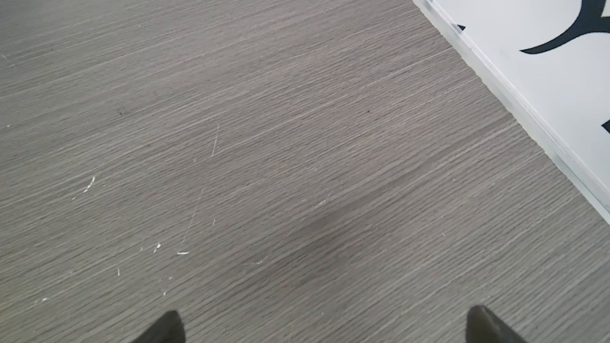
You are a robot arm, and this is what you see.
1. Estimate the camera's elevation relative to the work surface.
21.0 cm
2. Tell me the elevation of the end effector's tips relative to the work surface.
10.3 cm
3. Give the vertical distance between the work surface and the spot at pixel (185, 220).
0.0 cm
